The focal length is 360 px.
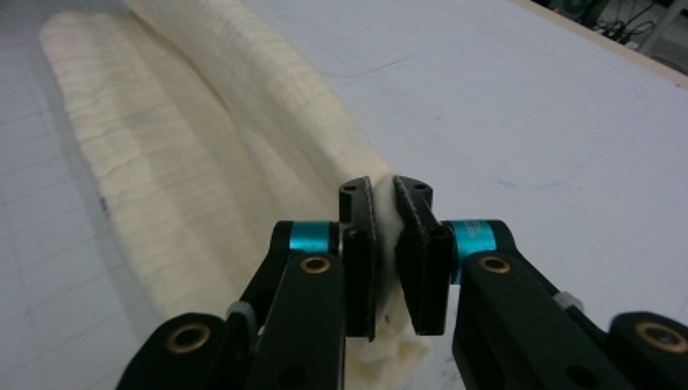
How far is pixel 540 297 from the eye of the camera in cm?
6.1

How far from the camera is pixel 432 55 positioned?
0.27m

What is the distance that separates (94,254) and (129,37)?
165 millimetres

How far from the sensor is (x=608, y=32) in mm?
1694

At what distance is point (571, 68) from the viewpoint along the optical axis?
270 millimetres

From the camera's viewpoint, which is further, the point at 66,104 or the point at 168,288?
the point at 66,104

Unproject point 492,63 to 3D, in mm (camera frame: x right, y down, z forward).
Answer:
(111, -98, 264)

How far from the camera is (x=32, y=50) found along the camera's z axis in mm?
230

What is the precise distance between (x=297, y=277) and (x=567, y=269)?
147 mm

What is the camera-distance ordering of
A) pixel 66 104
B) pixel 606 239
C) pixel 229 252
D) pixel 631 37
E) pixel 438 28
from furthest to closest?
1. pixel 631 37
2. pixel 438 28
3. pixel 66 104
4. pixel 606 239
5. pixel 229 252

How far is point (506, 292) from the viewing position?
0.207ft

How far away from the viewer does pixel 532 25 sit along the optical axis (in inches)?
12.17

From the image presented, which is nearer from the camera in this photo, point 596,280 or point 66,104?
point 596,280

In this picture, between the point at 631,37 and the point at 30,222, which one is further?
the point at 631,37

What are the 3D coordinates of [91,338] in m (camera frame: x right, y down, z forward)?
(-0.091, 0.051, 0.128)

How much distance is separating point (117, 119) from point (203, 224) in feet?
0.29

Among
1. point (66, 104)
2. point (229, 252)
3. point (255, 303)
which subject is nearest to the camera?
point (255, 303)

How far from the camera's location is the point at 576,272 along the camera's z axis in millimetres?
161

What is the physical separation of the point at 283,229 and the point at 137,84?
0.599 feet

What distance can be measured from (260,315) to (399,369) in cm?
7.2

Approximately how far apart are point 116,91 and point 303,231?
186mm

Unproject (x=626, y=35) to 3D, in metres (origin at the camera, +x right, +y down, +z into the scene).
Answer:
(1.353, -0.766, 1.699)

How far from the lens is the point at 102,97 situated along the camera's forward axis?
0.20 metres
